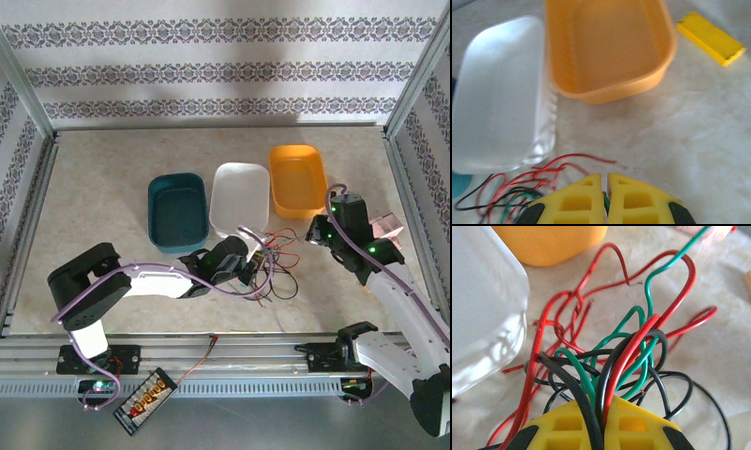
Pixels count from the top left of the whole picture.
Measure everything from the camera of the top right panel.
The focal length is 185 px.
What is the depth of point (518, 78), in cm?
34.8
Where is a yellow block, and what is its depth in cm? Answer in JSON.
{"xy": [710, 37], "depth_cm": 24.3}
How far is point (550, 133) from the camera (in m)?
0.277
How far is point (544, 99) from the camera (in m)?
0.258
